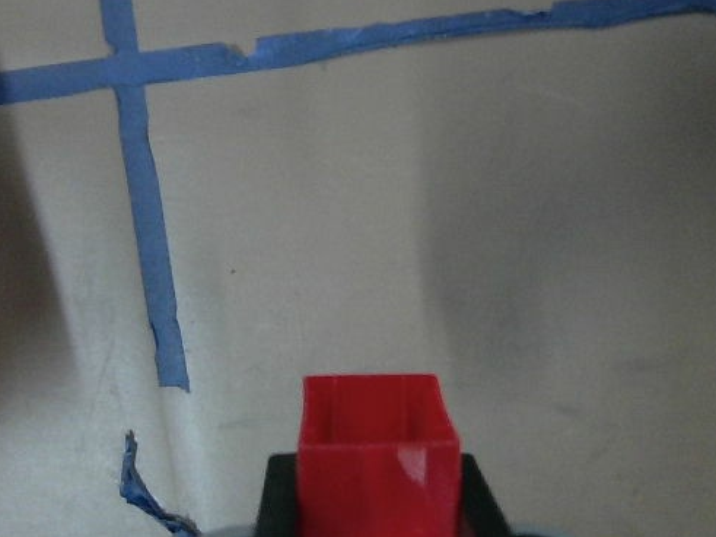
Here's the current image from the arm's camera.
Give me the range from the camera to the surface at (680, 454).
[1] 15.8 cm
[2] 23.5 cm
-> 2
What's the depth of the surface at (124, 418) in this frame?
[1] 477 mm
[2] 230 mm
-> 2
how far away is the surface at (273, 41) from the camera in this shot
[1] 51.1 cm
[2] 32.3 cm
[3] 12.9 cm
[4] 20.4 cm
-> 4
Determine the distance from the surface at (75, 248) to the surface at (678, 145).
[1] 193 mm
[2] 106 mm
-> 1
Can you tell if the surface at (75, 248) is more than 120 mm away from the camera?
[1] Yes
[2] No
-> 1
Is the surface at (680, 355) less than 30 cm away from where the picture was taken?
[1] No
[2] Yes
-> 2
